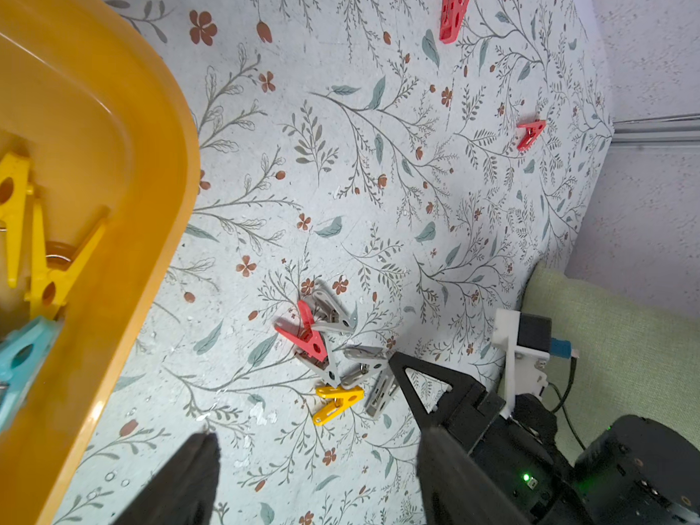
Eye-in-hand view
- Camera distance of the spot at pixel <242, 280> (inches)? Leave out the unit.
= 9.2
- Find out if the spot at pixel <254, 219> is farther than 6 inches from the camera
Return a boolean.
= True
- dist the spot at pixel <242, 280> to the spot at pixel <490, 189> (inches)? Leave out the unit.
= 13.1
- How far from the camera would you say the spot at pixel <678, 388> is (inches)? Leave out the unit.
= 18.1
